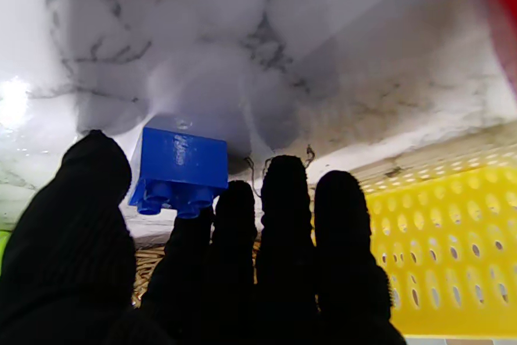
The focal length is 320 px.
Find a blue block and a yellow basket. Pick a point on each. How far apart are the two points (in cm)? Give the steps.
Blue block: pixel (182, 180), depth ≈ 10.7 cm
Yellow basket: pixel (481, 235), depth ≈ 12.1 cm
Offset in the image plane ≈ 11.6 cm
Depth offset = 12.1 − 10.7 = 1.4 cm
Straight-line distance = √(offset in the image plane² + depth offset²) = √(11.6² + 1.4²) = 11.7 cm
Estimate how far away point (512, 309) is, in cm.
10.3
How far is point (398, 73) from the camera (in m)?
0.09
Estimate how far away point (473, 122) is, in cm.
11.2
